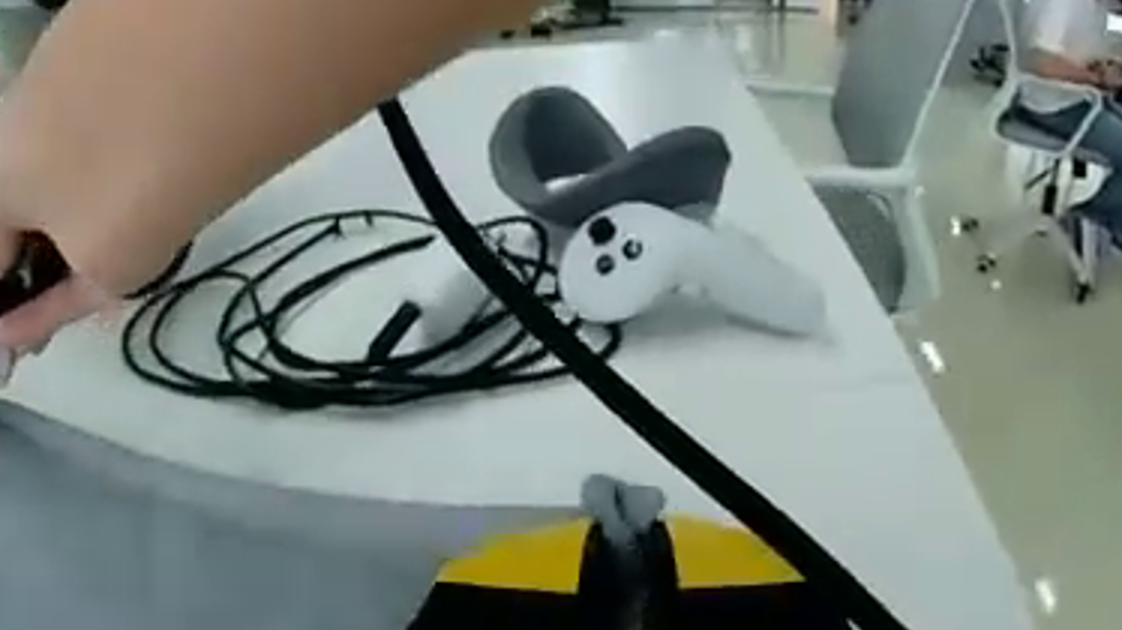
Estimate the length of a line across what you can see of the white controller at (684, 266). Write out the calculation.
Actual size: about 12.1 cm
Edges: (563, 259), (799, 273)
Size in the image = sqrt((799 - 563)^2 + (273 - 259)^2) = 236 px
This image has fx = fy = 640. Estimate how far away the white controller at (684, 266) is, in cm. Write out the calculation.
Distance from the camera = focal length * actual size / size in the image = 640 * 12.1 / 236 = 32.8 cm
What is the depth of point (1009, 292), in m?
1.91
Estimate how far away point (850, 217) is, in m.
0.84
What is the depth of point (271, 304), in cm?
34.2
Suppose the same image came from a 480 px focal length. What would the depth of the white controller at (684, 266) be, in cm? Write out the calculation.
Distance from the camera = focal length * actual size / size in the image = 480 * 12.1 / 236 = 24.6 cm
